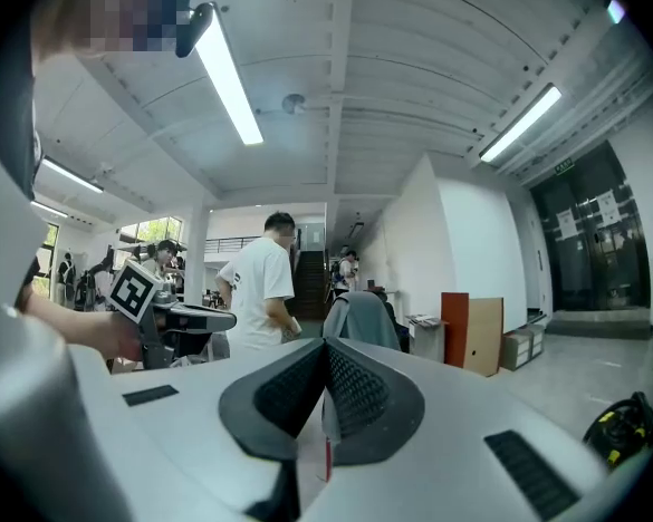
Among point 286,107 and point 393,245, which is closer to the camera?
point 286,107

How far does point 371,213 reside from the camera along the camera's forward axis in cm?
403.9

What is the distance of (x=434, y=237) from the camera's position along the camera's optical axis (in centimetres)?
195.6

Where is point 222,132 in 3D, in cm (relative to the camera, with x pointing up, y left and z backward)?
(150.4, 122.1, -147.6)

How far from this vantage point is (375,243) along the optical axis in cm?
448.6

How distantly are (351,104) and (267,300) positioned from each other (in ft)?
6.30

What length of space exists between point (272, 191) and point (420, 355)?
3.26 metres

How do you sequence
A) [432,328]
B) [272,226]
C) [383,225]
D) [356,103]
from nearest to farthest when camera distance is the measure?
[272,226] → [356,103] → [432,328] → [383,225]

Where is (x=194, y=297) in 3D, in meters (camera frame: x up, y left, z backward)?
(-0.641, 2.254, -2.430)

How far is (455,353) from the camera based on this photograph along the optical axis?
1.45 metres

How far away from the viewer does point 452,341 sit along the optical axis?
5.017 feet

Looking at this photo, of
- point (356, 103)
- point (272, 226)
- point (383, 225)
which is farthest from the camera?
point (383, 225)

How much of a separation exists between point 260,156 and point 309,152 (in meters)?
0.69

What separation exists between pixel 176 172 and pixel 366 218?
13.673 feet

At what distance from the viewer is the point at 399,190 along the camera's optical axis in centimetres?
281.2

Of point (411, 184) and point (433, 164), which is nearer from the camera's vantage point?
point (433, 164)

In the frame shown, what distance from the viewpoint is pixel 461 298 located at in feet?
4.82

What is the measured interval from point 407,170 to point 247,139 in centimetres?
235.6

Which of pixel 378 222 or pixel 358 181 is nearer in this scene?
pixel 358 181

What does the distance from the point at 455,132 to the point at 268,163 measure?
258.3cm

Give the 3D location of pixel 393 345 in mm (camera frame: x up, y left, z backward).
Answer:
(-484, -382, -874)

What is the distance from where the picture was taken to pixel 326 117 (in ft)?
4.81

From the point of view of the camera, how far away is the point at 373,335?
2.830 ft
